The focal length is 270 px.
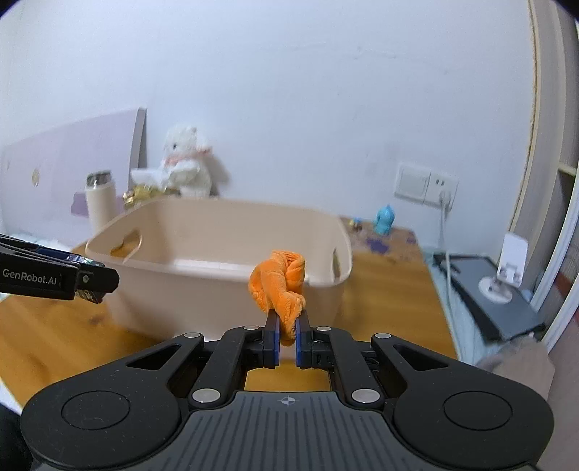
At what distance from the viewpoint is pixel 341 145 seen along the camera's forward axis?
64.1 centimetres

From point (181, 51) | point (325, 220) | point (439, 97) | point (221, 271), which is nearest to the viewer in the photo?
point (325, 220)

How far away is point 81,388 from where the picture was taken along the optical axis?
0.159ft

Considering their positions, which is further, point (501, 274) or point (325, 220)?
point (501, 274)

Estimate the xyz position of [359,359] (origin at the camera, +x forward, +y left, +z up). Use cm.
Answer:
(7.4, -2.1, -3.1)

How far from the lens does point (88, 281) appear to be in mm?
134

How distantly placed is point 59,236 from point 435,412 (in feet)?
4.49

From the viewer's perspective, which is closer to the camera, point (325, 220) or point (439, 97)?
point (325, 220)

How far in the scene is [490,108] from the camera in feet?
1.58

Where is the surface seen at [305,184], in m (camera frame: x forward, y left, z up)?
(0.714, -0.050, 0.188)

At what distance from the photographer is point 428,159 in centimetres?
59.9

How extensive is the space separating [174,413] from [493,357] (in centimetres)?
53.5

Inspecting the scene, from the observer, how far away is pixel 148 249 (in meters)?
0.39

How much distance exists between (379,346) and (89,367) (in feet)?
1.04

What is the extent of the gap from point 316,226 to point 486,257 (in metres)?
0.60

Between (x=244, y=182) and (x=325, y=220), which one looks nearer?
(x=325, y=220)

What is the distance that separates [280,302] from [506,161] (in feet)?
2.54

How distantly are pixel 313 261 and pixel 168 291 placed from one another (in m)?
0.24

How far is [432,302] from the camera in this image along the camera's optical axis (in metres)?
0.41

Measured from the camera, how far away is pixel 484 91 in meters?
0.46

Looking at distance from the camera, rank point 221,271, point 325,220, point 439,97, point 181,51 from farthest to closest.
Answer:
1. point 181,51
2. point 439,97
3. point 221,271
4. point 325,220

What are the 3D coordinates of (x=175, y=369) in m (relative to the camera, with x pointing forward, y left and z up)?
(0.066, 0.031, -0.032)

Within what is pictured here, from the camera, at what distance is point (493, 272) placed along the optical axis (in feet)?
1.86
